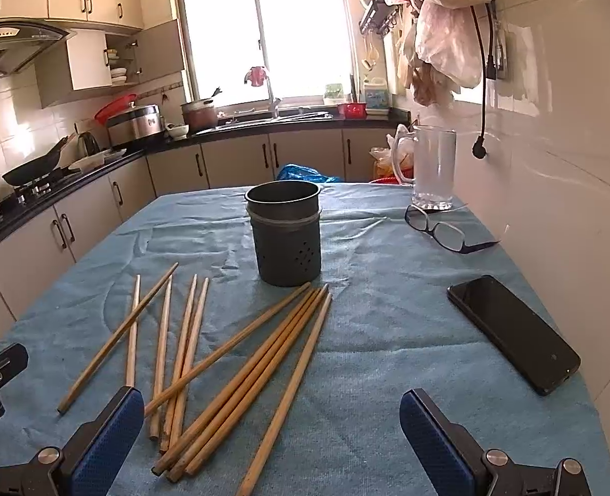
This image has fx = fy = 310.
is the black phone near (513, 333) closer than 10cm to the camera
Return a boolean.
False
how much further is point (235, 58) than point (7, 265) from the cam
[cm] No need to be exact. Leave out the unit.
117
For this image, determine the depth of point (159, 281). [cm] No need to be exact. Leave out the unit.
35
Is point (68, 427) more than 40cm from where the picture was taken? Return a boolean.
False
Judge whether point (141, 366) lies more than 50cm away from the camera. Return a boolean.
False
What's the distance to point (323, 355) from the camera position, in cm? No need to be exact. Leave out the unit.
25
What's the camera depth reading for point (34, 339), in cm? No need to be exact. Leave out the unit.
27
